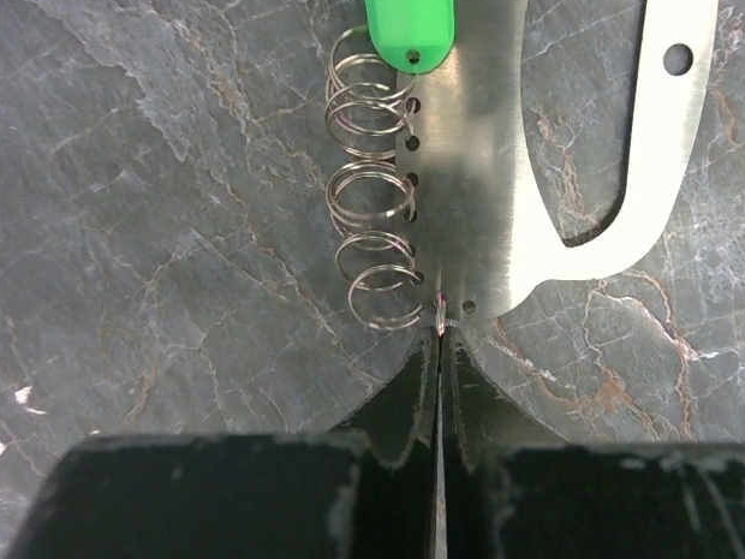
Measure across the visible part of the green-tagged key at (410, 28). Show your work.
Physical span ≈ 2.1 cm
Endpoints: (369, 28), (453, 28)
Apparent span = 453 - 369 = 84 px
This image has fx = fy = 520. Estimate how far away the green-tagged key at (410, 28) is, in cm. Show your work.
Distance = focal length · physical span / apparent span = 520 · 2.1 / 84 = 13.0 cm
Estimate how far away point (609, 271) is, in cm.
15.7
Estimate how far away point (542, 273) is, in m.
0.156
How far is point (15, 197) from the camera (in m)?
0.157
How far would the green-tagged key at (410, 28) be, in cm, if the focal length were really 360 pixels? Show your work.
Distance = focal length · physical span / apparent span = 360 · 2.1 / 84 = 9.0 cm
